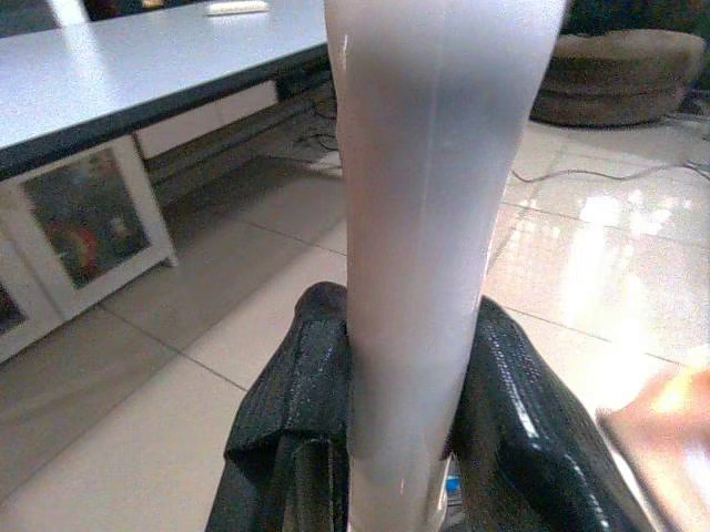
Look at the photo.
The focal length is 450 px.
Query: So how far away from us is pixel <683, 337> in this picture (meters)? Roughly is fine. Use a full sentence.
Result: Pixel <683, 337> lies at roughly 1.01 meters from the camera.
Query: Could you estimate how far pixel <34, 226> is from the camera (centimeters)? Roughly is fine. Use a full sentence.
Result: The estimated depth of pixel <34, 226> from the camera is 98 centimeters.
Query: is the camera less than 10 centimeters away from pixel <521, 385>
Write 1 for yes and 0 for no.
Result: 1
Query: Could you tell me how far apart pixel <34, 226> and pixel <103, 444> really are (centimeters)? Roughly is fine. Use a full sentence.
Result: The Euclidean distance from pixel <34, 226> to pixel <103, 444> measures 50 centimeters.
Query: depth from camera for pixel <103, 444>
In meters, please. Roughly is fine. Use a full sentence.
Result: Pixel <103, 444> has a depth from the camera of 0.88 meters.
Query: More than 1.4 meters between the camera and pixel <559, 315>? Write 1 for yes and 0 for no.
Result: 0
